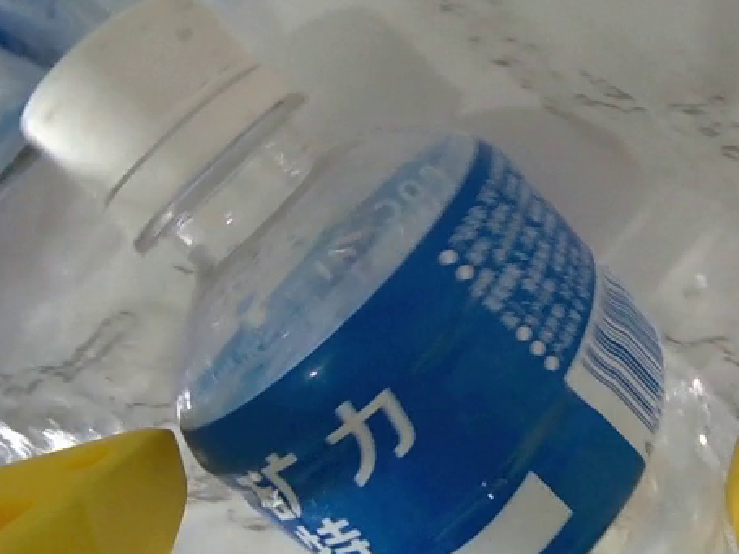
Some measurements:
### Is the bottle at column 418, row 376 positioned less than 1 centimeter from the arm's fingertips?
no

